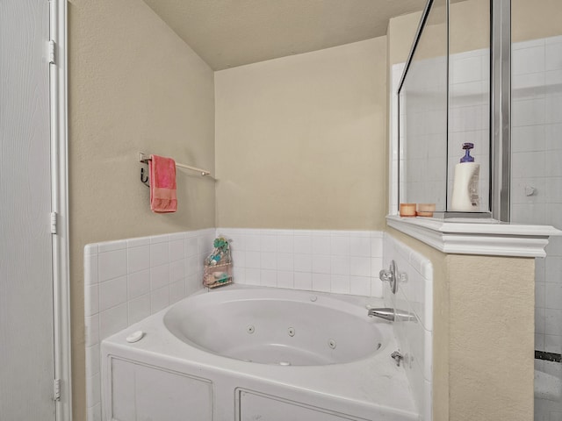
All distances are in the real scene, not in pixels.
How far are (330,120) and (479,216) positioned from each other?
1.40 meters

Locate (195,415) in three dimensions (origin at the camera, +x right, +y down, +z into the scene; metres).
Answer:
(-0.34, 0.82, 0.95)

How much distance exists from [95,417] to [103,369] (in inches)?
8.1

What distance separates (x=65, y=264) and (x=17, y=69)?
2.49ft

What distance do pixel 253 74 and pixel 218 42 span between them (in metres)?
0.36

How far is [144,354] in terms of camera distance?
3.43 ft

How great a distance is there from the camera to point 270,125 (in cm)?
197

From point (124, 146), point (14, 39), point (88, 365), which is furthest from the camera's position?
point (124, 146)

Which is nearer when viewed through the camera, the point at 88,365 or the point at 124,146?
the point at 88,365

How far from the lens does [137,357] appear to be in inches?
41.6

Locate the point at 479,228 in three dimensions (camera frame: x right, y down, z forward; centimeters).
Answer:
(42, 4, 50)

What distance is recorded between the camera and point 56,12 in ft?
3.22

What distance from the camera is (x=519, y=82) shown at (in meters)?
1.04

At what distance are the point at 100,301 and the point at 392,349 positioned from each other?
53.7 inches

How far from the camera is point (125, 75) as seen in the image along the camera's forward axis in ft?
4.24

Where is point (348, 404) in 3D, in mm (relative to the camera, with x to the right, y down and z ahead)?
(218, 631, 773)

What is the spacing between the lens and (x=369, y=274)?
1.73 metres

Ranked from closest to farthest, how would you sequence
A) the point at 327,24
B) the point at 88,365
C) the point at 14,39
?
1. the point at 14,39
2. the point at 88,365
3. the point at 327,24

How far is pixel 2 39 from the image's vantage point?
84 cm

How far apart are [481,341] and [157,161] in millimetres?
1557

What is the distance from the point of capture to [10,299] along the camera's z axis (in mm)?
854

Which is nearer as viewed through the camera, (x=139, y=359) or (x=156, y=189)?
(x=139, y=359)

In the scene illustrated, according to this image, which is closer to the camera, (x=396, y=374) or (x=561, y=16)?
(x=396, y=374)
